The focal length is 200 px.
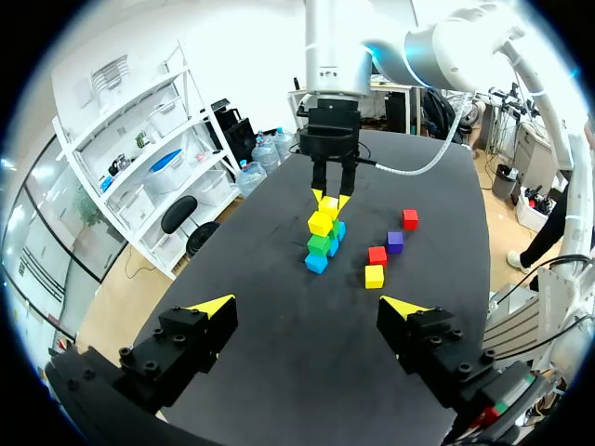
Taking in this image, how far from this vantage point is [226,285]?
0.392m

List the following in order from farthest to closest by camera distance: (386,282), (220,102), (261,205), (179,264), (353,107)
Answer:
(220,102), (179,264), (261,205), (386,282), (353,107)

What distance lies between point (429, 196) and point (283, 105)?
108.22 inches

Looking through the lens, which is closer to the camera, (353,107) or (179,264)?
(353,107)

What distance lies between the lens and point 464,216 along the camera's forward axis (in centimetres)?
35.9

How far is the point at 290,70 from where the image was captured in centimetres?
227.0

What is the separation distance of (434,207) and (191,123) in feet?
5.419

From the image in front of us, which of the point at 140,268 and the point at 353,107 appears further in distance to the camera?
the point at 140,268

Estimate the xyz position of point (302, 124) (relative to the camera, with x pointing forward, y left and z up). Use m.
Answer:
(2.913, 0.063, 1.683)

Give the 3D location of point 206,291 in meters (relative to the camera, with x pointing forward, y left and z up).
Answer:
(0.391, 0.229, -0.147)

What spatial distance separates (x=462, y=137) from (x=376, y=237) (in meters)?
1.388

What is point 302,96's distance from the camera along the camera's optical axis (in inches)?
104.22

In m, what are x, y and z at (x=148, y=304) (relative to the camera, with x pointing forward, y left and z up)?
(1.311, 1.519, -0.741)

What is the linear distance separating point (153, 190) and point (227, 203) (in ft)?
2.388

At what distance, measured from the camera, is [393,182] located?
1.613 feet

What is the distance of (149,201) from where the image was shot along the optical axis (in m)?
1.106

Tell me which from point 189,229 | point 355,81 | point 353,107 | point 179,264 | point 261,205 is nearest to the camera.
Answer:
point 355,81

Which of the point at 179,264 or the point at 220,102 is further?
the point at 220,102

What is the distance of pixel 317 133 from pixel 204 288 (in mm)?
403

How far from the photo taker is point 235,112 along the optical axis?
1684 mm

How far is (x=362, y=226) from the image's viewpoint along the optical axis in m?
0.420

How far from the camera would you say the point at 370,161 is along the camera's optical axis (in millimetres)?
290

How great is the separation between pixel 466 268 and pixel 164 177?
5.547 feet
